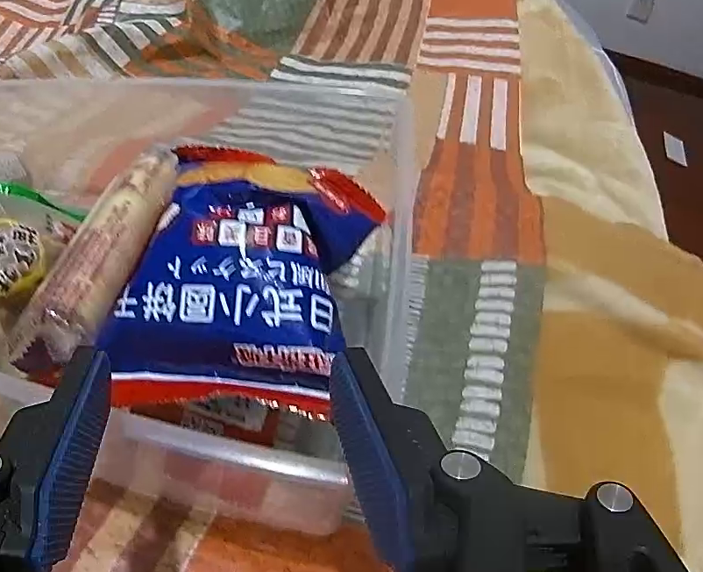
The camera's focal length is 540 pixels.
> Tell me the distance between the spot at pixel (147, 218) and the spot at pixel (350, 198). Use inches. Format: JSON
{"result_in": 3}
> Can you tell how far the spot at pixel (616, 146) is from the camera in inches? Format: JSON
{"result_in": 17}
> Of the two, the spot at pixel (215, 456) and the spot at pixel (184, 529), which is closest to the camera? Format: JSON
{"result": "spot at pixel (215, 456)"}
> Next: the spot at pixel (147, 218) or the spot at pixel (564, 71), which is closer to the camera? Format: JSON
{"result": "spot at pixel (147, 218)"}
